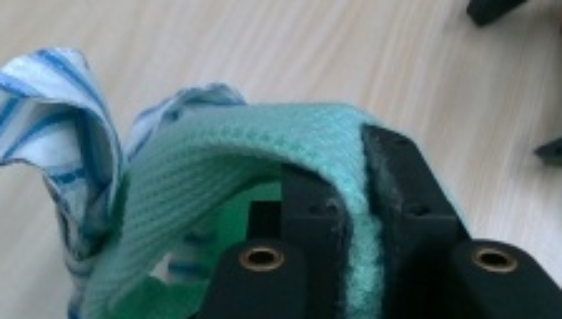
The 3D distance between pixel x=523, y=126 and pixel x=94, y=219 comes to 23 cm.
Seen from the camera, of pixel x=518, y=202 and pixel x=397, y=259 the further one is pixel x=518, y=202.
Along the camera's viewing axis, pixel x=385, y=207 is 9 cm out.
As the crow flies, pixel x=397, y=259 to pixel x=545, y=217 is 22 cm.
